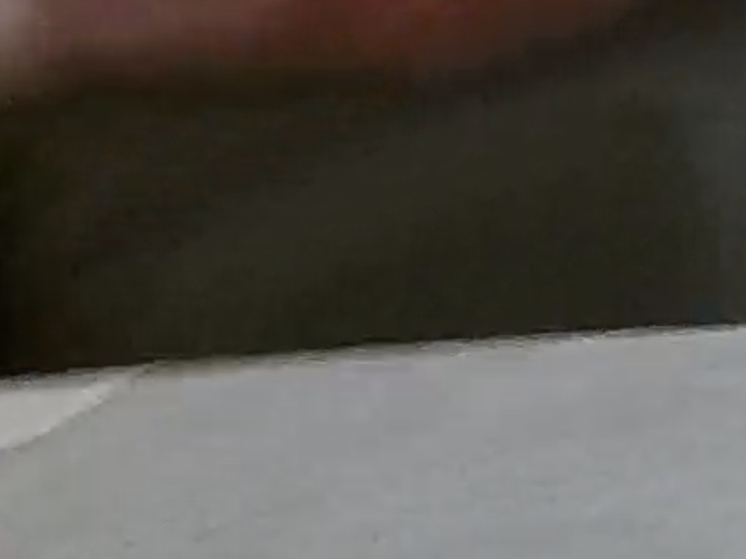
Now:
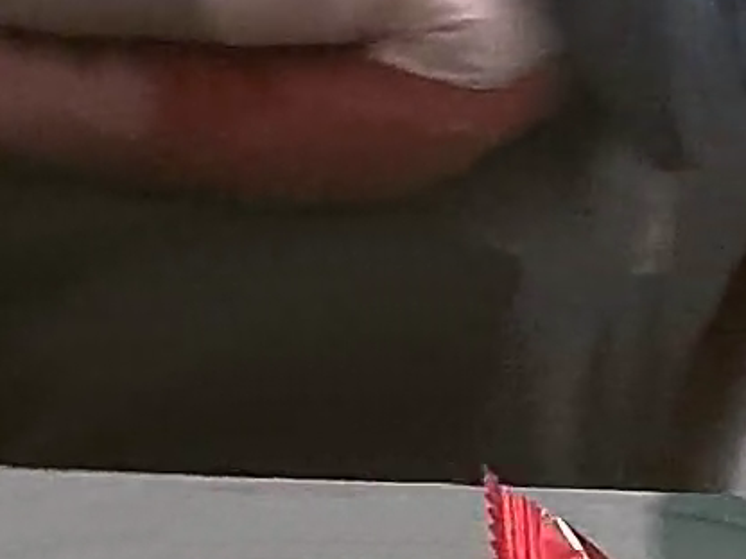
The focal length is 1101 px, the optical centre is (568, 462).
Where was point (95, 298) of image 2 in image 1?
[246, 211]
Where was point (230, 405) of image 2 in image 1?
[398, 302]
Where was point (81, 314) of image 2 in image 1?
[233, 230]
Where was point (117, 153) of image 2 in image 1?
[245, 58]
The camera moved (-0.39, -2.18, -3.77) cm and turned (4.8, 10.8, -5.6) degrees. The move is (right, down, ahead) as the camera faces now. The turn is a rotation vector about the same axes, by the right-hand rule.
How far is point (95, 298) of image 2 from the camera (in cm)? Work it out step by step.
In image 1: (246, 211)
Lens distortion: too large to triangulate
Depth ≈ 64.3 cm
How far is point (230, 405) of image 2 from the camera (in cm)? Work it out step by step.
In image 1: (398, 302)
Lens distortion: too large to triangulate
Depth ≈ 64.8 cm
